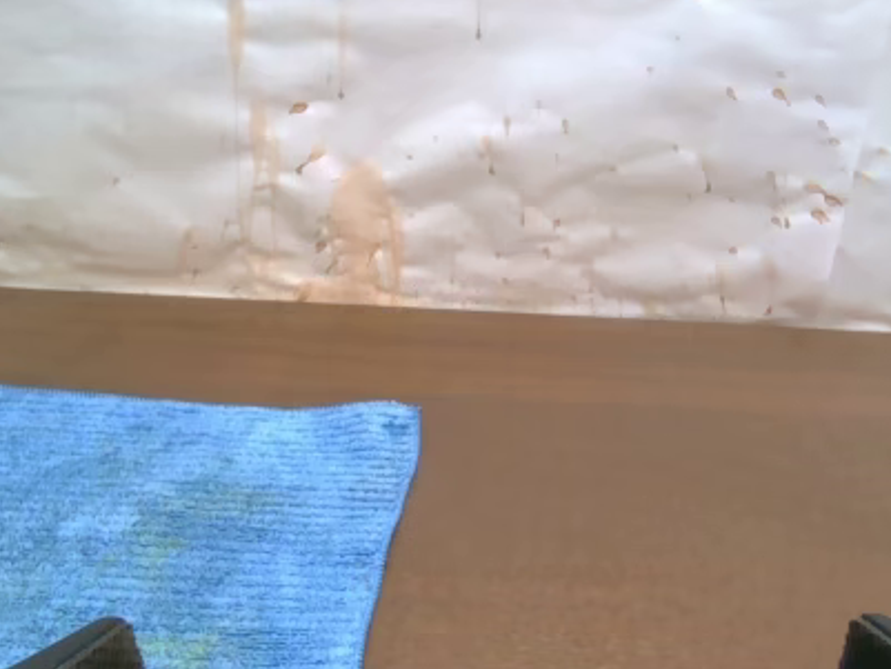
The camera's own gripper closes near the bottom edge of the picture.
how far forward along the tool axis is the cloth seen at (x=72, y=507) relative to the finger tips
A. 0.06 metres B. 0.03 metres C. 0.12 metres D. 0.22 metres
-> D. 0.22 metres
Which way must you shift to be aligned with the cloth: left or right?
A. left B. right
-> A. left
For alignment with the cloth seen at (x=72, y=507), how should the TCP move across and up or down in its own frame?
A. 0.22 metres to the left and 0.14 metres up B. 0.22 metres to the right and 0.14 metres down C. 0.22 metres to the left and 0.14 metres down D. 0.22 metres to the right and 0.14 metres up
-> C. 0.22 metres to the left and 0.14 metres down
